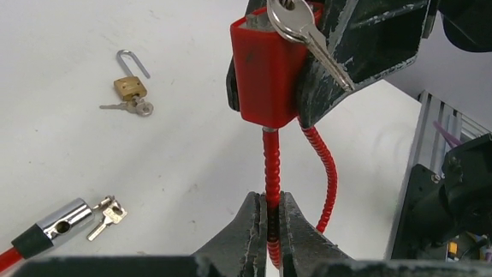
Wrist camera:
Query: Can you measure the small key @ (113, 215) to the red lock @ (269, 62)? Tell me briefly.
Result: It comes to 286 millimetres.
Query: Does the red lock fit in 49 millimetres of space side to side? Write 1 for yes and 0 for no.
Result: 1
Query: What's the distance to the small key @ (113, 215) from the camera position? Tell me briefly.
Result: Approximately 322 millimetres.
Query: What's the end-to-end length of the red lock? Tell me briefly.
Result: I'd guess 35 millimetres.
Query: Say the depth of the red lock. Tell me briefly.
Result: It's 95 millimetres away.
